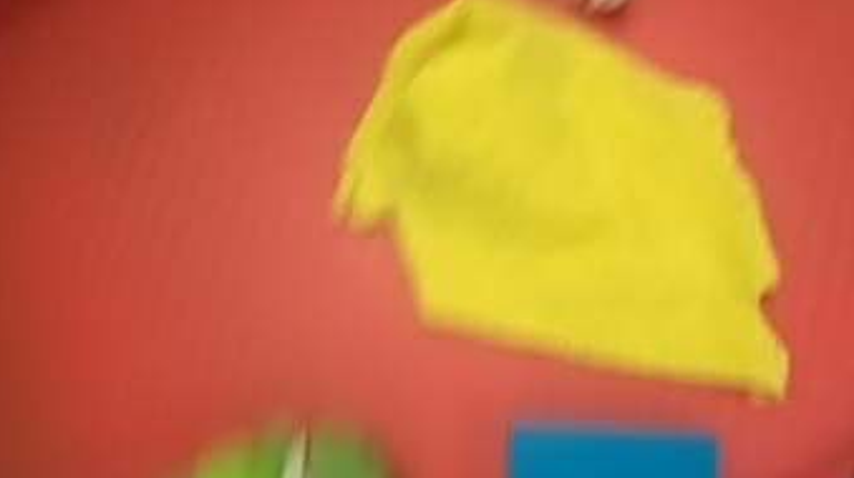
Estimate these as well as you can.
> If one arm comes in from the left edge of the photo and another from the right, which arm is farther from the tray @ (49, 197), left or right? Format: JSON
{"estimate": "right"}
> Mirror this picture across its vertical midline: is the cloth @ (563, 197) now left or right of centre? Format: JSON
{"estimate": "left"}
